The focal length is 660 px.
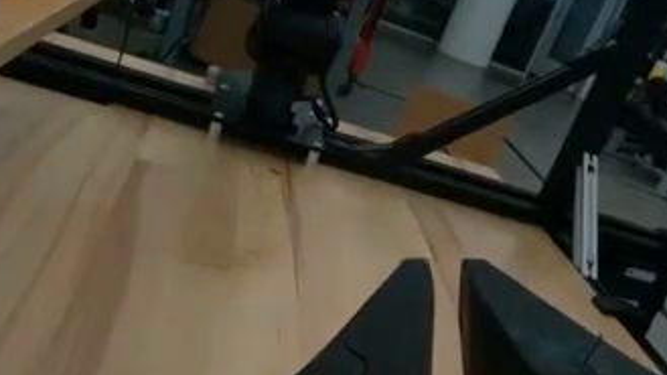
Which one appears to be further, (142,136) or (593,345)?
(142,136)

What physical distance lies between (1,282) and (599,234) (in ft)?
2.230

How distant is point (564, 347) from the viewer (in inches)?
2.83

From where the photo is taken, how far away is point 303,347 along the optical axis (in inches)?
16.75

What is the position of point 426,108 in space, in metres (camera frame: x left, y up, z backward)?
(-0.424, 0.355, -2.917)

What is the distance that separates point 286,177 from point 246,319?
0.256 meters

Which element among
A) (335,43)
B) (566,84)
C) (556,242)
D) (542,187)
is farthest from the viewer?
(542,187)

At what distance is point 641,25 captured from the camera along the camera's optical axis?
0.700 metres

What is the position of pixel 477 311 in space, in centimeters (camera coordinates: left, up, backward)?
(-2.0, -1.7, -8.9)

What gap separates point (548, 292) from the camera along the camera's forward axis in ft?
2.075

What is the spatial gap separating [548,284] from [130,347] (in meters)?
0.429

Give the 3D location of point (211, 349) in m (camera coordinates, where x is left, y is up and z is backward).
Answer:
(0.070, -0.095, -0.395)

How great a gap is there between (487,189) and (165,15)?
81.15 inches

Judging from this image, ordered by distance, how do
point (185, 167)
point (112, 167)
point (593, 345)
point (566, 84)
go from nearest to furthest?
1. point (593, 345)
2. point (112, 167)
3. point (185, 167)
4. point (566, 84)

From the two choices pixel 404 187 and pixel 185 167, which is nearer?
pixel 185 167

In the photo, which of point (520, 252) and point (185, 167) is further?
point (520, 252)

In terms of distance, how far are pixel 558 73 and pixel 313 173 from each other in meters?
0.301

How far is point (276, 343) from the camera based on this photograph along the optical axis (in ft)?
1.375

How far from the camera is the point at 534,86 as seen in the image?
2.394ft

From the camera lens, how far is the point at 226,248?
0.505m

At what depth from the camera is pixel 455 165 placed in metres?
0.901

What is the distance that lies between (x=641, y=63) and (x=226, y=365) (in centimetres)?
58.4

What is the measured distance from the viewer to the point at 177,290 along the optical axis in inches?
17.19
